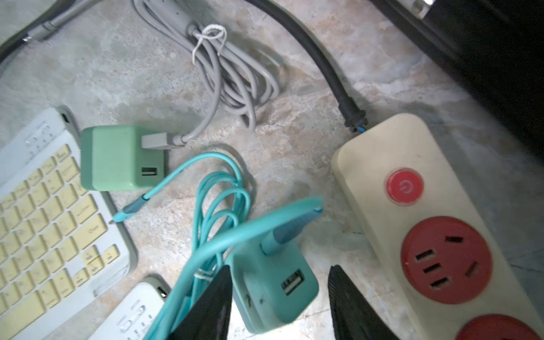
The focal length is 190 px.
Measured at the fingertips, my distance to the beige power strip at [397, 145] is 8.5cm.
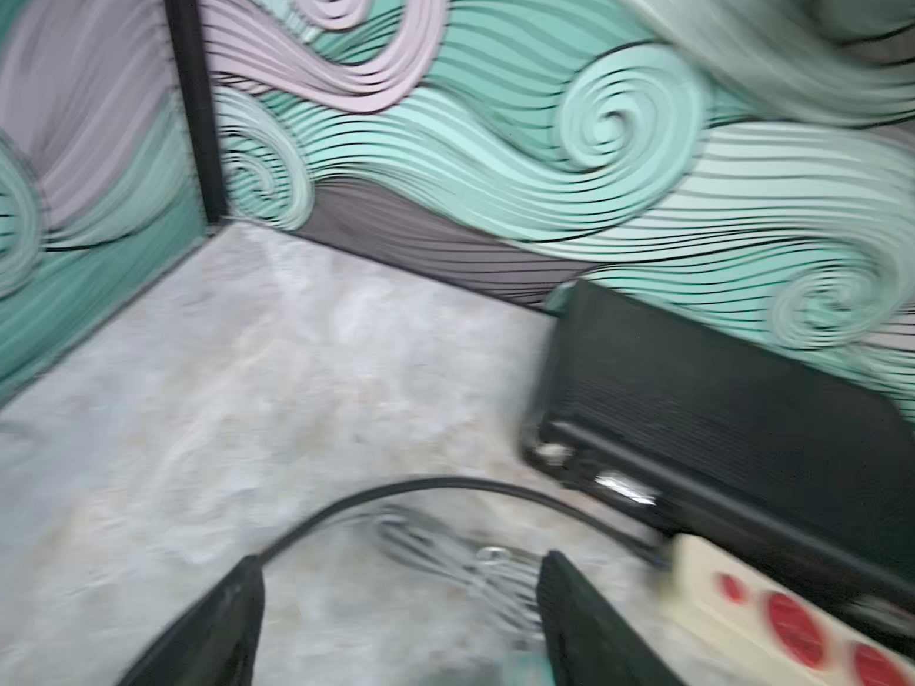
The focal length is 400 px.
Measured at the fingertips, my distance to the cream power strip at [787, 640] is 29.0cm.
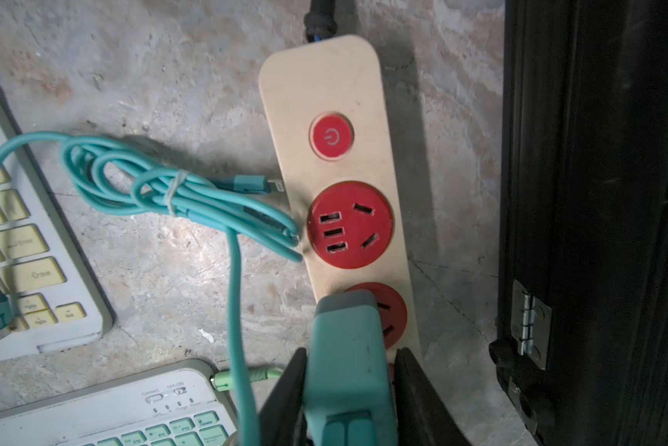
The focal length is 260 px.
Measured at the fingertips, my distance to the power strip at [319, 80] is 9.9cm.
